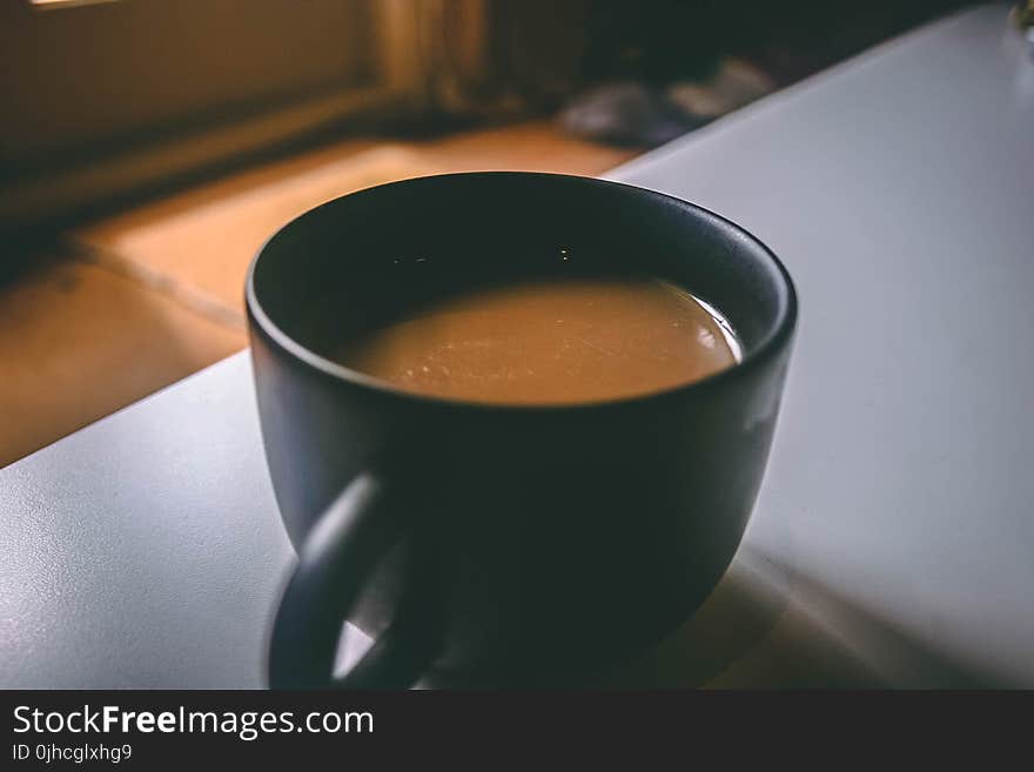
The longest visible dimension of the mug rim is nine centimetres.
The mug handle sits twenty-two centimetres from the camera.
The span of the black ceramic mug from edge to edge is nine centimetres.
